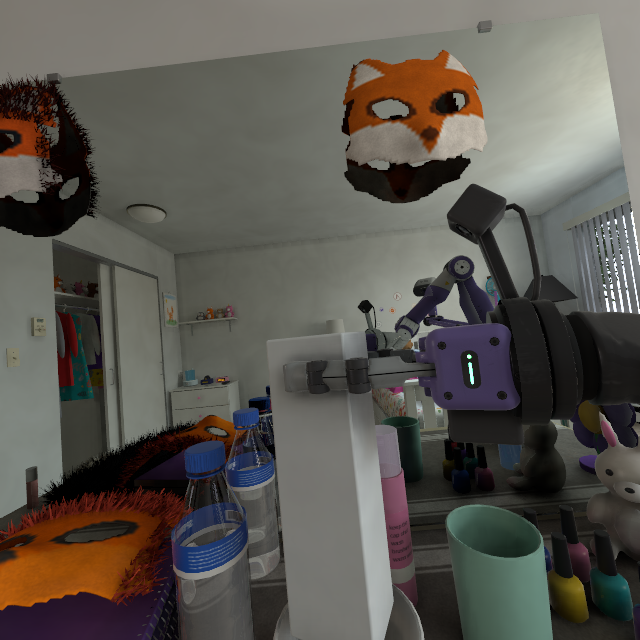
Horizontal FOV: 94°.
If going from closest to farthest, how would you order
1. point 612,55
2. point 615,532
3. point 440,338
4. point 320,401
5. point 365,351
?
point 440,338 < point 320,401 < point 365,351 < point 615,532 < point 612,55

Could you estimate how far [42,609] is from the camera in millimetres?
277

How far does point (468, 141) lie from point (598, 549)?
0.489 metres

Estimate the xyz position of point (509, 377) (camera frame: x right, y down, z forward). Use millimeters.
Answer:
(91, 28, 143)

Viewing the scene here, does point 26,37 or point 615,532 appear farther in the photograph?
point 26,37

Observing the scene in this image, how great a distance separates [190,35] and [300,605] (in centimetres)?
78.4

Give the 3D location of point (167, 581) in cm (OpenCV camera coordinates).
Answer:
(-15.2, 26.0, 29.6)

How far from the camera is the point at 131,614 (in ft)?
0.859

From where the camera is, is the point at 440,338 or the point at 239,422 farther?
the point at 239,422

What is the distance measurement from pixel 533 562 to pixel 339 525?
0.170 m

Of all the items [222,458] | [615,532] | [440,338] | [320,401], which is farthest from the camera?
[615,532]

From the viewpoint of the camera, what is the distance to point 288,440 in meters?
0.203

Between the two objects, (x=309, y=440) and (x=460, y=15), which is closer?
(x=309, y=440)

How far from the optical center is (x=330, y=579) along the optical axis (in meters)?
0.188

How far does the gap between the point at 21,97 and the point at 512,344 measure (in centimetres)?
70.3

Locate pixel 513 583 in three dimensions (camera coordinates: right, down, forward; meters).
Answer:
(0.149, 0.202, 0.228)

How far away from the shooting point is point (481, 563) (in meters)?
0.237

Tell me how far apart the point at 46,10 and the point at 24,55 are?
9.0 centimetres

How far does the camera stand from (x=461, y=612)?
26.2 centimetres

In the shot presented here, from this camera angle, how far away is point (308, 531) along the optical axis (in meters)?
0.195

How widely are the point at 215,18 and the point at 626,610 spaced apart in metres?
0.951

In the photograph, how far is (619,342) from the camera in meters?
0.134

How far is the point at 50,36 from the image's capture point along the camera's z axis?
0.524 meters
